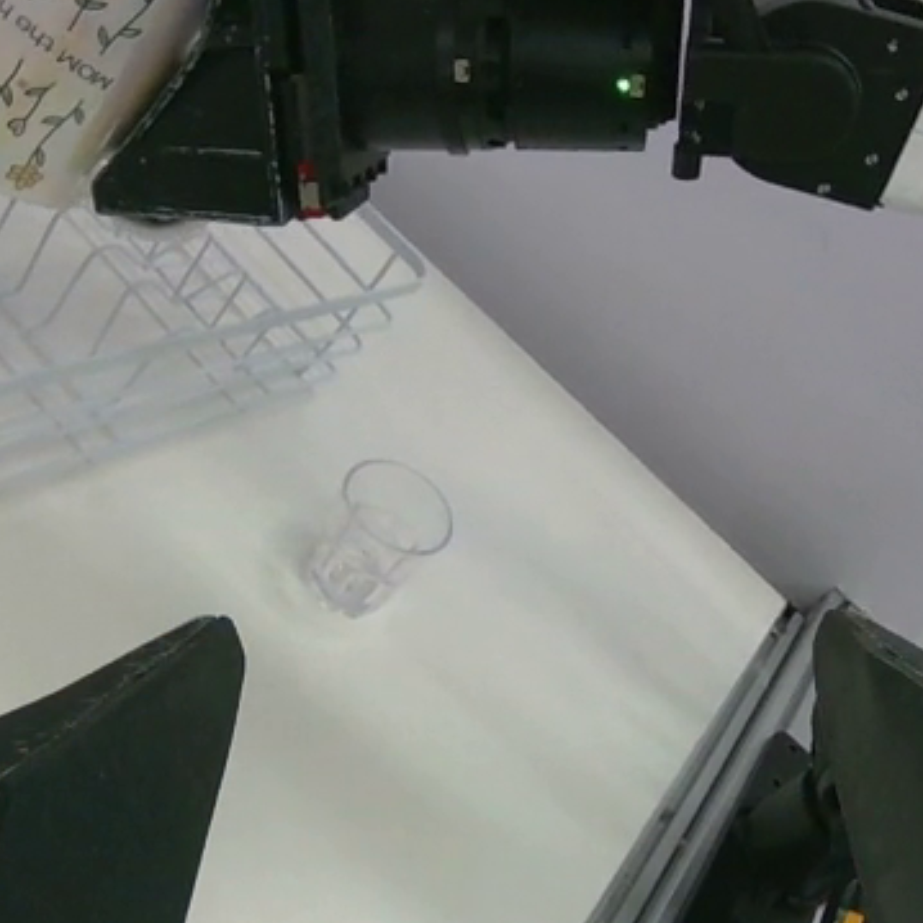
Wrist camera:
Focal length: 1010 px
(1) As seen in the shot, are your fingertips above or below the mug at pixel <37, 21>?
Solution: below
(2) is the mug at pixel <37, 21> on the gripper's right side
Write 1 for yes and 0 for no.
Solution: 0
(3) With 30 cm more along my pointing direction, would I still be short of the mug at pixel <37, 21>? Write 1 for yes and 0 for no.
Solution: 0
